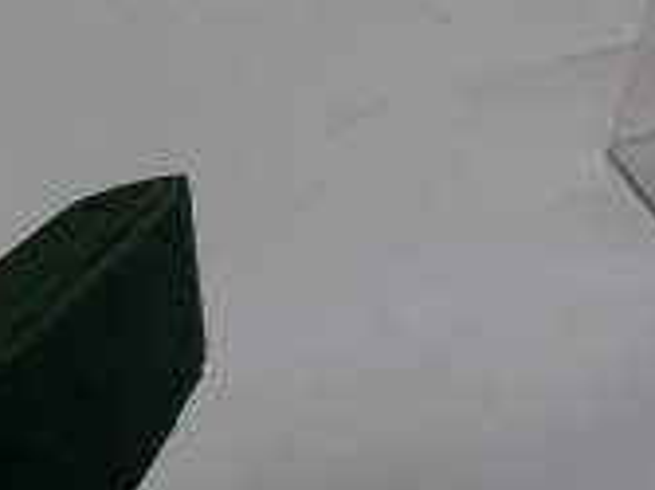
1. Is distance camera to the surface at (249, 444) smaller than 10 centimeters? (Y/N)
N
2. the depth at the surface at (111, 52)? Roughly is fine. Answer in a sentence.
The z-distance from the camera to the surface at (111, 52) is 30 centimeters.
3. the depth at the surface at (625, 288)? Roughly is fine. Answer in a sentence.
The surface at (625, 288) appears at a camera distance of 23 centimeters.
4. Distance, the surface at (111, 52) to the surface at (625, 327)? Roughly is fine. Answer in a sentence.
The distance from the surface at (111, 52) to the surface at (625, 327) is 19 centimeters.
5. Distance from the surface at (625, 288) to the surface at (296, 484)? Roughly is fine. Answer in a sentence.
Taking depth into account, the surface at (296, 484) and the surface at (625, 288) are 10 centimeters apart.
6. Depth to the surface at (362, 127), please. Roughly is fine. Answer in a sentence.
The image puts the surface at (362, 127) at a depth of 28 centimeters.
